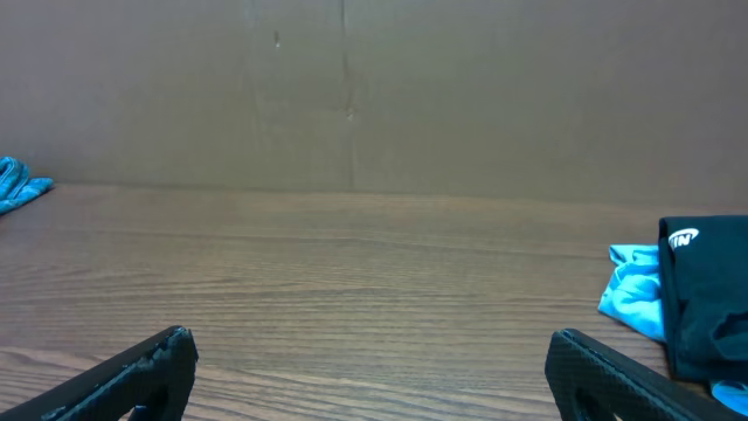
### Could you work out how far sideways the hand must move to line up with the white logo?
Just about 29.0 centimeters right.

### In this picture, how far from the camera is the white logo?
35.2 centimeters.

